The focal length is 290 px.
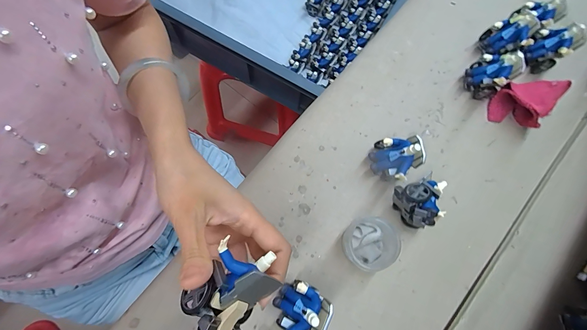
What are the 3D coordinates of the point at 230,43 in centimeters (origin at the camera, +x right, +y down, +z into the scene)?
(-11.8, -22.7, 53.4)

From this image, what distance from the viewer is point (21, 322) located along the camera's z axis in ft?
3.507

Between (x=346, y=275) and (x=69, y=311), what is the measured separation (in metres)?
0.382

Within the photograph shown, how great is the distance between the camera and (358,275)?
1.037ft

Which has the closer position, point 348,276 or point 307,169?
point 348,276

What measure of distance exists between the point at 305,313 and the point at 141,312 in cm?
17.2

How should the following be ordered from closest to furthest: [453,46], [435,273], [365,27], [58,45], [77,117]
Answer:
[58,45] → [77,117] → [435,273] → [453,46] → [365,27]

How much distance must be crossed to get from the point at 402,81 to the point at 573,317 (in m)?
0.321

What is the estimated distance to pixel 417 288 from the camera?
0.322 meters

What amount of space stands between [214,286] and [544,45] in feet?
1.683

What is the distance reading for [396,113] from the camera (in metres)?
0.382

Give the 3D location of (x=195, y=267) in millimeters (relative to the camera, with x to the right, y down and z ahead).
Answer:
(-63, 66, 185)

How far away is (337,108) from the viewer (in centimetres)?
37.5

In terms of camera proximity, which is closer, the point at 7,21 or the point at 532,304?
the point at 7,21

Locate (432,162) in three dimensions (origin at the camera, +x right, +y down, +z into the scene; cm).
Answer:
(17.9, -0.3, 36.8)

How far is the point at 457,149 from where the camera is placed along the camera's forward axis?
373 mm

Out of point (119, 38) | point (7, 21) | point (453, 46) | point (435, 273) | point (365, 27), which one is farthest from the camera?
point (365, 27)

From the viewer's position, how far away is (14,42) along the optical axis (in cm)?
16.0

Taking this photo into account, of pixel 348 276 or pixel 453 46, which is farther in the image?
pixel 453 46

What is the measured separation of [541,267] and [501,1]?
0.392 metres

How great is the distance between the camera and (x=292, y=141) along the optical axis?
1.176 ft

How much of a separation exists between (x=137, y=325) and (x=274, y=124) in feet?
3.183

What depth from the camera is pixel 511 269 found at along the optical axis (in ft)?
1.039
